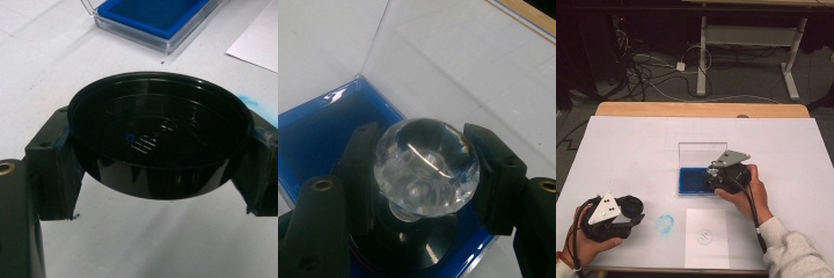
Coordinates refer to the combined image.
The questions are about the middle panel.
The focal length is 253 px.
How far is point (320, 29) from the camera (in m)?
0.230
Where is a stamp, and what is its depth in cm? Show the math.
Location: (425, 168)
Edges: (374, 176), (478, 159)
Span in the image = sqrt((478 - 374)^2 + (176 - 159)^2) = 105 px
Physical span ≈ 3.5 cm
Distance from the camera = focal length * physical span / span in the image = 253 * 3.5 / 105 = 8.4 cm
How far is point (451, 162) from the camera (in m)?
0.081
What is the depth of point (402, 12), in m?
0.269
